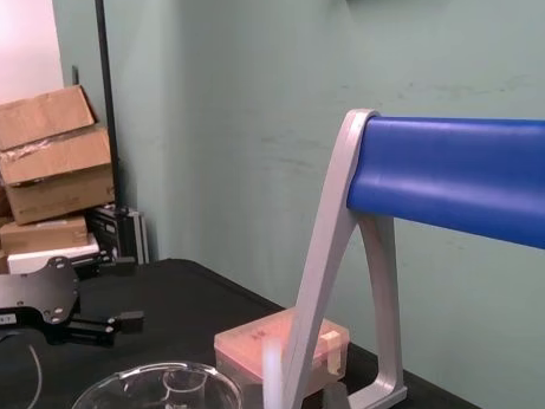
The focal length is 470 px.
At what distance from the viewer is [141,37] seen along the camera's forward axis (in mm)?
1535

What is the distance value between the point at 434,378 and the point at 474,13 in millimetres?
590

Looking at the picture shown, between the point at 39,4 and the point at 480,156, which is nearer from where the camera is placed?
the point at 480,156

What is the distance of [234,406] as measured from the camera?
0.27 meters

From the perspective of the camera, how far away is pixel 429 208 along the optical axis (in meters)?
0.29

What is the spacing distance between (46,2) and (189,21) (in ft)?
4.62

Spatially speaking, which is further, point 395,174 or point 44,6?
point 44,6

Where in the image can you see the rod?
(271, 401)

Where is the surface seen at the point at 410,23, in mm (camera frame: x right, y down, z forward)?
(214, -280, 742)

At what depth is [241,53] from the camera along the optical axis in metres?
1.11

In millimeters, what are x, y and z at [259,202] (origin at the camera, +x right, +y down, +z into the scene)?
(-32, -3, 1138)

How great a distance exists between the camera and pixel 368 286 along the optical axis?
0.89 m

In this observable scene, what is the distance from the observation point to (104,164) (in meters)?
1.72

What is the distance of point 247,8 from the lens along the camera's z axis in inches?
42.01

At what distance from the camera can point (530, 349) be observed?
66.1 cm

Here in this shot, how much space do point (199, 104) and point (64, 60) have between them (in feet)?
4.47

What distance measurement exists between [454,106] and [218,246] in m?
0.81

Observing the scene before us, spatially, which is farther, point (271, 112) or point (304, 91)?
point (271, 112)
